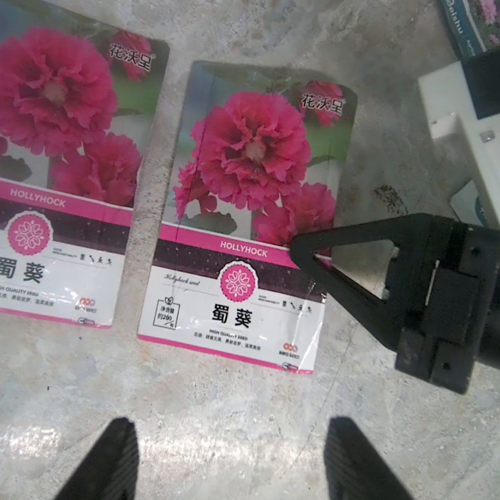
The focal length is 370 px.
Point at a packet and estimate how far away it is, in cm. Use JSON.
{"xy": [27, 216], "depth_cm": 22.2}
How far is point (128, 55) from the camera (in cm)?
24.1
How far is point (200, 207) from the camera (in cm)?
24.5
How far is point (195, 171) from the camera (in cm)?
24.6
